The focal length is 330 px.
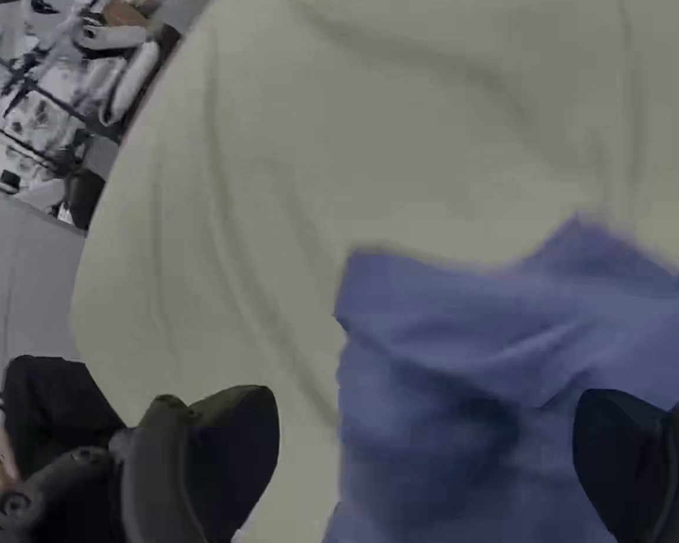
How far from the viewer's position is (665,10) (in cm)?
11.1

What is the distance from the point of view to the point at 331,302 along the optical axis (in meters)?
0.23

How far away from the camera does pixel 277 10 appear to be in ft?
1.27

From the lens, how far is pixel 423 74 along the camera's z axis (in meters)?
0.22

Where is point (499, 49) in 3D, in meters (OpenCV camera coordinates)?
(0.110, -0.166, 0.188)

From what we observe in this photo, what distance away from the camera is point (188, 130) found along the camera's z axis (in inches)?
16.38

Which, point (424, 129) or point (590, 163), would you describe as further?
point (424, 129)

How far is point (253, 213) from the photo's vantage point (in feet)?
0.95

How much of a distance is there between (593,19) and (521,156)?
5.70 inches

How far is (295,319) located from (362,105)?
17.4 cm

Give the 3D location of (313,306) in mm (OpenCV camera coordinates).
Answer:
(-18, 24, 233)

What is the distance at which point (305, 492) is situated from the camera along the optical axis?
210 mm

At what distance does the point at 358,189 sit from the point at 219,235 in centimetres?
15.3

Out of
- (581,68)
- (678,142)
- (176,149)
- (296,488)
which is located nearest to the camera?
(678,142)

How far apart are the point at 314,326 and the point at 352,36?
10.73 inches

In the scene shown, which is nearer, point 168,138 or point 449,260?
point 449,260

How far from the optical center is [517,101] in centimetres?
17.6

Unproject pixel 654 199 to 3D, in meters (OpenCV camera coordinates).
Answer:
(0.170, -0.037, 0.122)

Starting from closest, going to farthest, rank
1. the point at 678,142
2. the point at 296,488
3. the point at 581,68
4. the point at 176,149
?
1. the point at 678,142
2. the point at 581,68
3. the point at 296,488
4. the point at 176,149

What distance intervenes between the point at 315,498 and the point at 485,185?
0.24m

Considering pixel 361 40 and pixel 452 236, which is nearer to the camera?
pixel 452 236

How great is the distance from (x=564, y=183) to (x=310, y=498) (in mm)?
268

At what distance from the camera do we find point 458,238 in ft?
0.61
